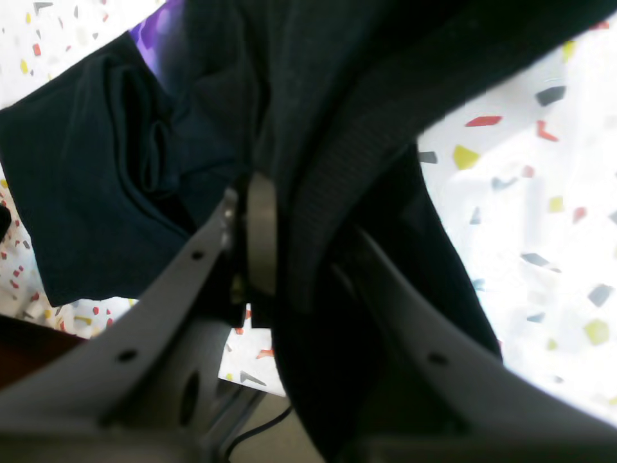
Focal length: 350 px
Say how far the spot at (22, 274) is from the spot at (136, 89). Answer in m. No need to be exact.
0.31

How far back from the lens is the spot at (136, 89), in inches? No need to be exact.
9

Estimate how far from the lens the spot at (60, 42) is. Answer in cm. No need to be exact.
26

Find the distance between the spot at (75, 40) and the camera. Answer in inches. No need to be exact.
10

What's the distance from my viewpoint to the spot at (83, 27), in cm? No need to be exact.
24

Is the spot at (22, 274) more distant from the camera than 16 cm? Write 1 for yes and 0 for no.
1

